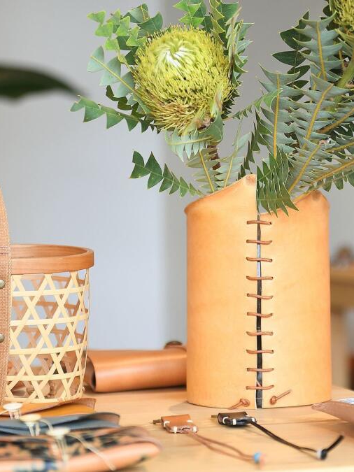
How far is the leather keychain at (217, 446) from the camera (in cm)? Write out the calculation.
Edges: (159, 417), (262, 459)
True size ≈ 9.4 cm
Apparent size = √((262 - 159)² + (459 - 417)²) = 111 px
Focal length ≈ 910 px
Distance from the camera = focal length · true size / apparent size = 910 · 9.4 / 111 = 77.1 cm
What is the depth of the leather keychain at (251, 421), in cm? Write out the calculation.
Edges: (213, 416), (338, 445)
True size ≈ 11.5 cm
Apparent size = √((338 - 213)² + (445 - 416)²) = 128 px
Distance from the camera = focal length · true size / apparent size = 910 · 11.5 / 128 = 81.8 cm
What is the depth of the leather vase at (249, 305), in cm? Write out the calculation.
Edges: (253, 175), (256, 408)
True size ≈ 22.9 cm
Apparent size = √((256 - 253)² + (408 - 175)²) = 233 px
Distance from the camera = focal length · true size / apparent size = 910 · 22.9 / 233 = 89.4 cm
